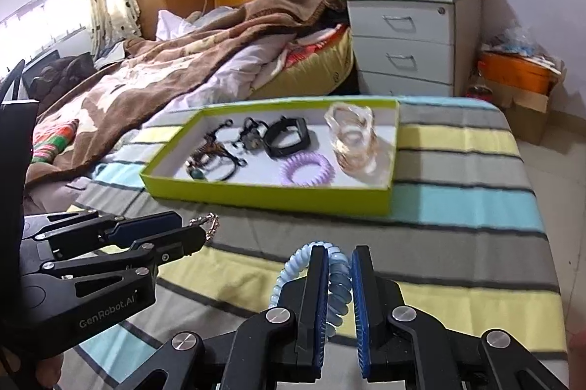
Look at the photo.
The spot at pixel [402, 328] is 4.4 inches above the table.
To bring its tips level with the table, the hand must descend 3.1 inches.
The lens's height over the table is 7.5 inches.
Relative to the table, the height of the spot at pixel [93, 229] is 3.6 inches.
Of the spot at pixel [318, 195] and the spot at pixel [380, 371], the spot at pixel [318, 195] is lower.
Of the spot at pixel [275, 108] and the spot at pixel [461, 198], the spot at pixel [461, 198] is lower.
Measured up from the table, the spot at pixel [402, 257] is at 0.0 inches.
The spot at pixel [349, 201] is 0.7 inches above the table.
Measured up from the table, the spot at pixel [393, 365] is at 4.4 inches.
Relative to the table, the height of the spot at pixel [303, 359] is 4.6 inches.
